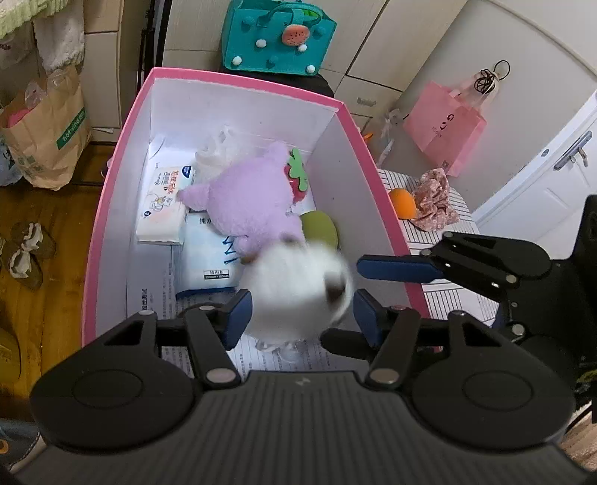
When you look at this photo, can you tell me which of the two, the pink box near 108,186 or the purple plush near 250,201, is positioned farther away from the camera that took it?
The purple plush
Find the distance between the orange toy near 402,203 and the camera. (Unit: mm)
361 millimeters
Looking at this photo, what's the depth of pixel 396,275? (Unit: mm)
176 millimeters
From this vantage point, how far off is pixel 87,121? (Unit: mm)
720 millimeters
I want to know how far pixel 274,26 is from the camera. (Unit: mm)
577 millimeters
